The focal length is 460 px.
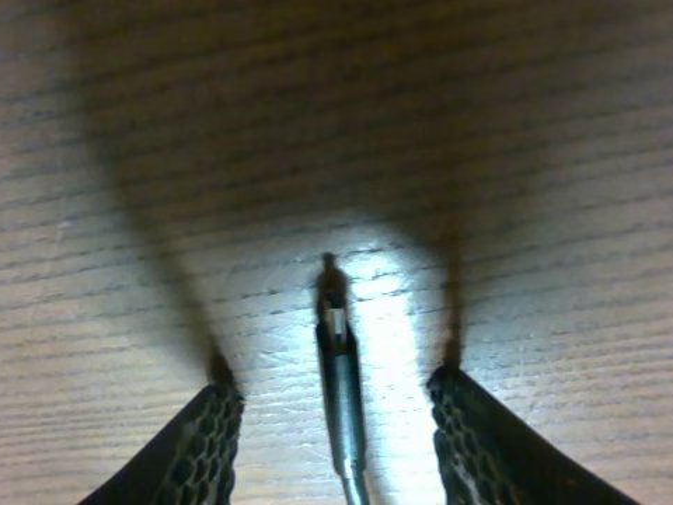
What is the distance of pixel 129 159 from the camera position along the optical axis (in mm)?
65

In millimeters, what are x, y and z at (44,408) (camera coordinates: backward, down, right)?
(-98, 35, -65)

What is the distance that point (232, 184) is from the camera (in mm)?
68

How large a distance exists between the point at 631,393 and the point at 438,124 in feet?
0.251

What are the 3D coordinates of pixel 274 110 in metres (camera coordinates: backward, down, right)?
(-0.061, -0.019, -0.008)

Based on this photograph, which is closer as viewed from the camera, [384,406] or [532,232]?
[532,232]

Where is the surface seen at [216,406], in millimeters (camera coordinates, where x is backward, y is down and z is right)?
(-83, 28, -22)

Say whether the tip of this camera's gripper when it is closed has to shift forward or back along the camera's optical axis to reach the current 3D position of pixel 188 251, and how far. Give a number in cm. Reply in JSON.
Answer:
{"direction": "back", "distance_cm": 2.0}

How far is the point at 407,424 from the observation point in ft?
0.340

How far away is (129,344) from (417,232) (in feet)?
0.192

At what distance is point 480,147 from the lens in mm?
65

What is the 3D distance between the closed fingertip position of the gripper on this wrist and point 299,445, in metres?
0.018

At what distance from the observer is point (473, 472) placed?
0.073 meters

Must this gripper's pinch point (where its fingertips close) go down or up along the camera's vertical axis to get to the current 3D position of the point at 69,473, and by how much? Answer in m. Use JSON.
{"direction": "down", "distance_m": 0.022}

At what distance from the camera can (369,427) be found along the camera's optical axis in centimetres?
10.4

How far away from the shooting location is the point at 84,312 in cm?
8.2

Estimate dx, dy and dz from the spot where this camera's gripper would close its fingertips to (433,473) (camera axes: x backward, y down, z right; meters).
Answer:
(-0.021, 0.022, 0.028)

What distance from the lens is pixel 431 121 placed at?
6.3 cm

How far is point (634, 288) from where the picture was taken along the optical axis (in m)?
0.081

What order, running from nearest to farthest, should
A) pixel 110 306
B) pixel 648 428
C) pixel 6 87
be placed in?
pixel 6 87, pixel 110 306, pixel 648 428

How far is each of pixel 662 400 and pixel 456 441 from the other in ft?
0.176

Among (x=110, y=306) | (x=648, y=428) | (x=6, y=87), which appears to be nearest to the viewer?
(x=6, y=87)

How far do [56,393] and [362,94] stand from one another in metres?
0.089

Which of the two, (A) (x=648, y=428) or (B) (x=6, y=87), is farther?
(A) (x=648, y=428)

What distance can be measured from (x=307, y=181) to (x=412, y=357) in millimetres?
43

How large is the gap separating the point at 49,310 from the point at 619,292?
10.3cm

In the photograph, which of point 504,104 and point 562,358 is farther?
point 562,358
